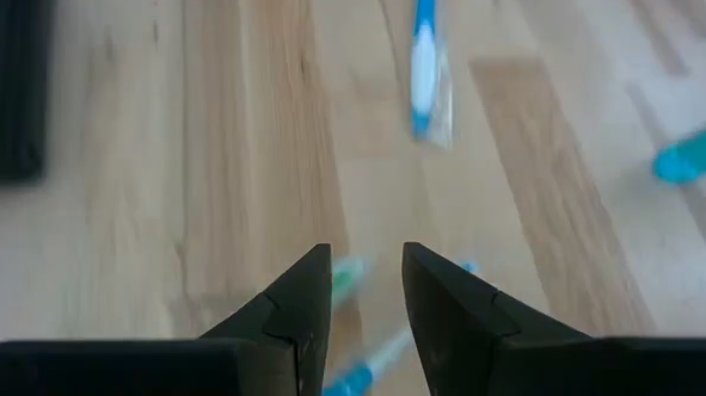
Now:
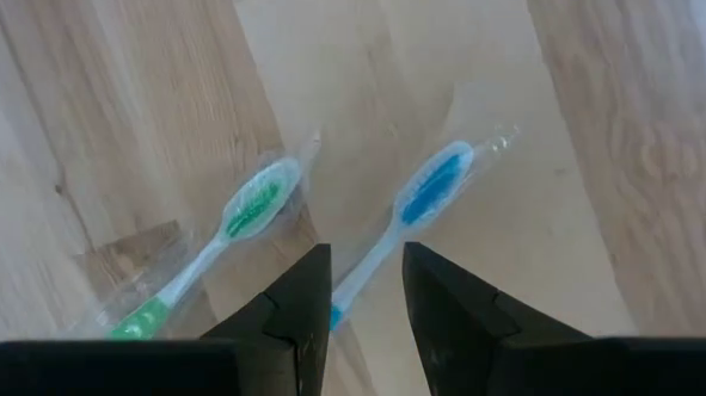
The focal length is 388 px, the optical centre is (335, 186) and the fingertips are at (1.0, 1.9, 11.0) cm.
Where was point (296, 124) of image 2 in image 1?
[363, 242]
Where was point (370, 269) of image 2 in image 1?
[396, 347]
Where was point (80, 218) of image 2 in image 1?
[184, 272]
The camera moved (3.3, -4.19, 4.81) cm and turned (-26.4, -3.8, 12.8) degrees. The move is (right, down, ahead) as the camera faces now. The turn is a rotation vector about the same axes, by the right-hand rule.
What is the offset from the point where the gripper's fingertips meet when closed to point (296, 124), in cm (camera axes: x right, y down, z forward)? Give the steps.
Same point in image 1: (363, 242)
Lens distortion: small
Corrected for the turn = (363, 242) rotated by (26.4, 3.8, -12.8) degrees = (383, 48)
Parallax in x = 383 - 296 = 87 px
Pixels from centre = 383 - 335 = 48 px
Depth = (focal length * move right - pixels from centre * move ahead) / parallax = (388 * 3.3 - 48 * 4.81) / 87 = (1280.4 - 230.88) / 87 = 1049.52 / 87 = 12.1 cm
Right of the camera = (x - centre x) * depth / focal length = (296 - 335) * 12.1 / 388 = -1.2 cm
Down from the camera = (y - centre y) * depth / focal length = (124 - 186) * 12.1 / 388 = -1.9 cm
From the fingertips = (right, down, depth) - fingertips = (-1.2, -1.9, 12.1) - (1.0, 1.9, 11.0) = (-2.2, -3.8, 1.1) cm
Is that point where the fingertips would close? no
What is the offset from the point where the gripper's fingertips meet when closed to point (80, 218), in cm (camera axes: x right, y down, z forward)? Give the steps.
Same point in image 1: (184, 272)
Lens distortion: small
Corrected for the turn = (184, 272) rotated by (26.4, 3.8, -12.8) degrees = (217, 120)
Parallax in x = 217 - 80 = 137 px
Pixels from centre = 217 - 335 = -118 px
Depth = (focal length * move right - pixels from centre * move ahead) / parallax = (388 * 3.3 - (-118) * 4.81) / 137 = (1280.4 - (-567.58)) / 137 = 1847.98 / 137 = 13.5 cm
Right of the camera = (x - centre x) * depth / focal length = (80 - 335) * 13.5 / 388 = -8.9 cm
Down from the camera = (y - centre y) * depth / focal length = (218 - 186) * 13.5 / 388 = 1.1 cm
From the fingertips = (right, down, depth) - fingertips = (-8.9, 1.1, 13.5) - (1.0, 1.9, 11.0) = (-9.9, -0.8, 2.5) cm
Is that point where the fingertips would close? no
